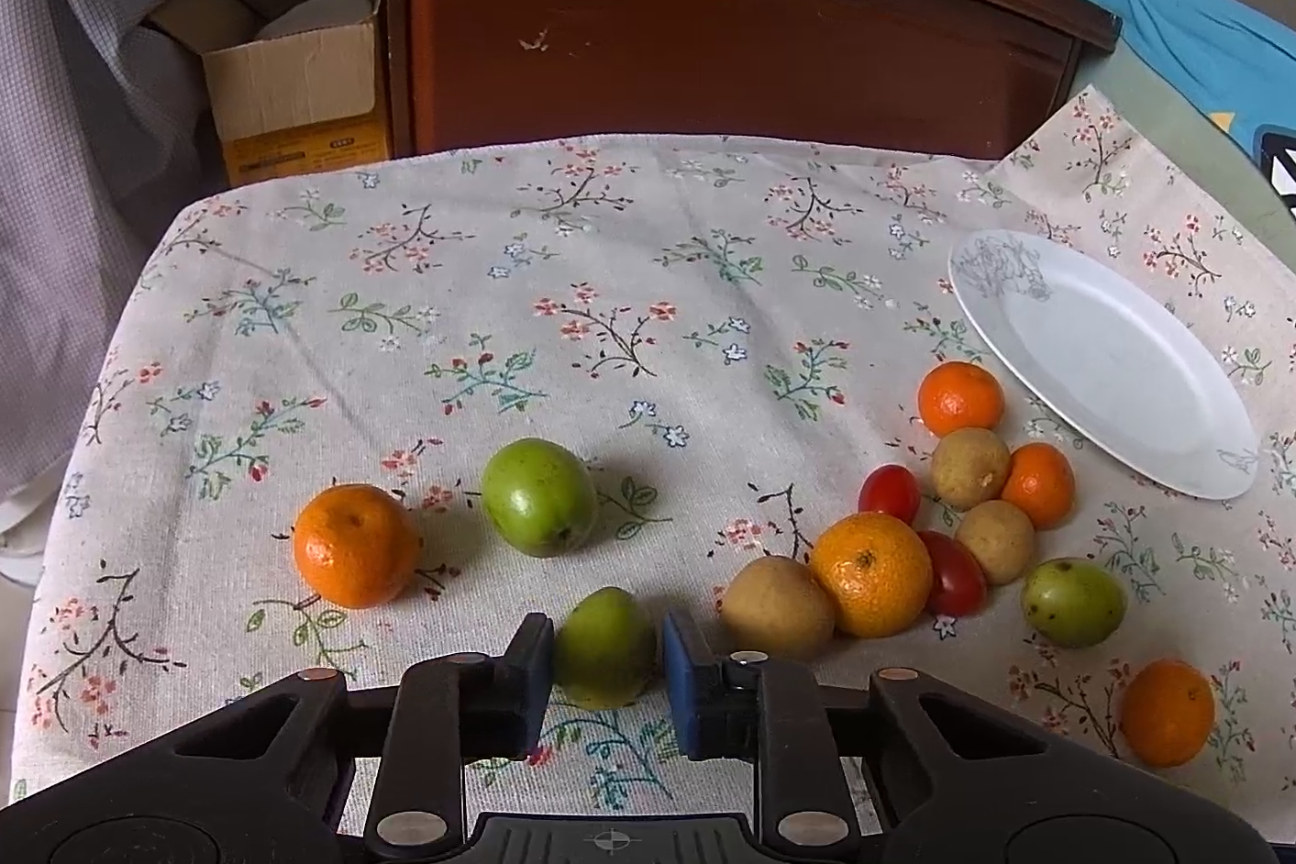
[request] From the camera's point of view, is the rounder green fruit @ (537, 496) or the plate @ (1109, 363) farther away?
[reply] The farther one is the plate.
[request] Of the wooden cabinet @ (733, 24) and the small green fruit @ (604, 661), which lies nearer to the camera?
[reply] The small green fruit is nearer the lens.
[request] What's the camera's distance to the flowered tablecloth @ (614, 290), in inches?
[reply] Approximately 10.9 in.
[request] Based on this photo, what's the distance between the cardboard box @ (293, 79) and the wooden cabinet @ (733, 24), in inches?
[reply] Just about 11.7 in.
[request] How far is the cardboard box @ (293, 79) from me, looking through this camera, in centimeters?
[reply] 38.3 cm.
